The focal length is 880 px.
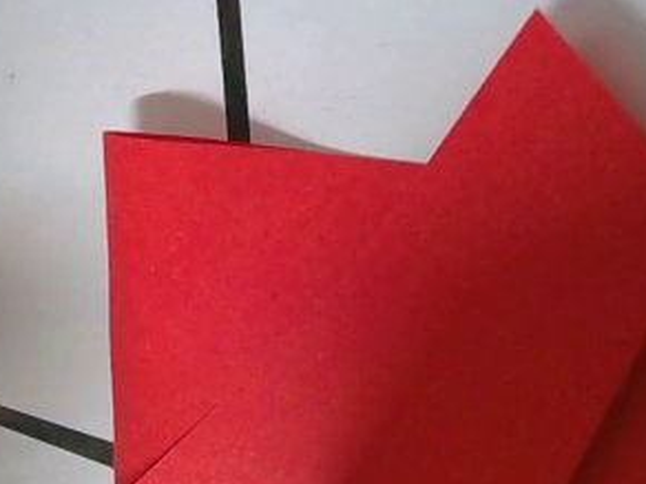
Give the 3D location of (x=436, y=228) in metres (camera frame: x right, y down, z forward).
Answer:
(0.010, -0.001, 0.076)

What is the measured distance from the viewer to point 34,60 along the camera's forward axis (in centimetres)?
13.0

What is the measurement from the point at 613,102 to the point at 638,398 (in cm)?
2.2

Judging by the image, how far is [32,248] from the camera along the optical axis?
0.450ft

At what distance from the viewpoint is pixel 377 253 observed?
8.1 cm

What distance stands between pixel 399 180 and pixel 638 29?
0.023 meters

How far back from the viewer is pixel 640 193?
0.210ft

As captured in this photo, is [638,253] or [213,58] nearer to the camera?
[638,253]

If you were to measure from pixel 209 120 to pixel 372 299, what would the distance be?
0.033 meters

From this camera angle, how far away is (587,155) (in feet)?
0.218

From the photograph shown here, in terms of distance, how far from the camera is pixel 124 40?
112 millimetres

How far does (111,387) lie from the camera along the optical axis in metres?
0.124

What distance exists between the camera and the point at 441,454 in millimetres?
79

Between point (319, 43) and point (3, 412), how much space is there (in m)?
0.101

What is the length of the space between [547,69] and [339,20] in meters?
0.024

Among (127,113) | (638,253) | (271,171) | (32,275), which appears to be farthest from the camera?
(32,275)

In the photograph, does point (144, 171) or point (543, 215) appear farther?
point (144, 171)

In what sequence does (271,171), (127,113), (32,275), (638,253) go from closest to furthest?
1. (638,253)
2. (271,171)
3. (127,113)
4. (32,275)

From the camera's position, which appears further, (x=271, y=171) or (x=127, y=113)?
(x=127, y=113)

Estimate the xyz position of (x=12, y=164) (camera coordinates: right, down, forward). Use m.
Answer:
(-0.050, -0.012, 0.139)

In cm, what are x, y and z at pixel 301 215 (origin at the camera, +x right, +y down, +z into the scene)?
(-0.2, -0.3, 8.8)

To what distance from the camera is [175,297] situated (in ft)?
0.344
